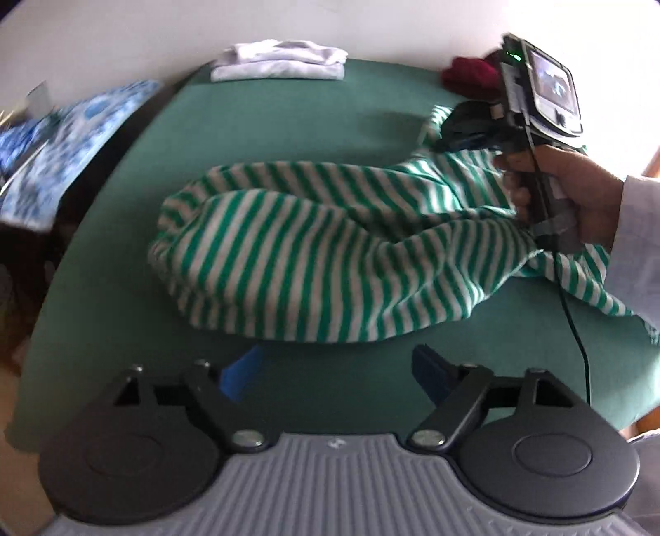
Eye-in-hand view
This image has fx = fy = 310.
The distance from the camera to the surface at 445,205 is 24 centimeters.
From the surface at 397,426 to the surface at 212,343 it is 13 centimeters.
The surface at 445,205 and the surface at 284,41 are 52 centimeters apart.
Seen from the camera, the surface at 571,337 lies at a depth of 22 centimeters.
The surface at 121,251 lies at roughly 23 centimeters from the camera.
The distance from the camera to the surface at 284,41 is 48 centimeters.
